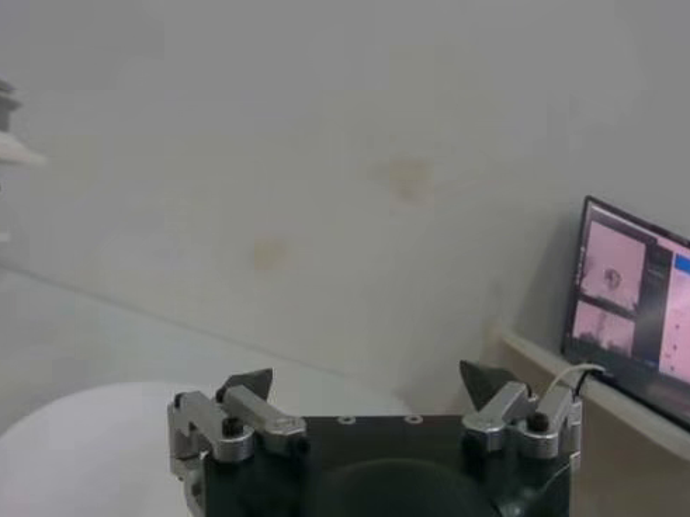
Prompt: In three-dimensional space, how far apart are pixel (412, 377) and pixel (555, 333) in inches? Round it.
Response: 10 in

Prompt: How far from the camera would you say pixel (412, 377) is in inches? Round it.
Response: 30 in

Prompt: Of pixel (360, 405) and pixel (158, 450), is the latter farther from the camera? Yes or no?
Response: No

Prompt: camera to pixel (426, 353) distance pls
Give it in inches. Round it.
Response: 30 in

Prompt: How far is pixel (426, 353) to pixel (24, 422) in inches? Round it.
Response: 22 in

Prompt: Say how far pixel (158, 450) is from pixel (360, 405). Give it in inches. Round it.
Response: 13 in

Prompt: What distance separates pixel (24, 422) from the camera in inches? Round it.
Response: 12 in

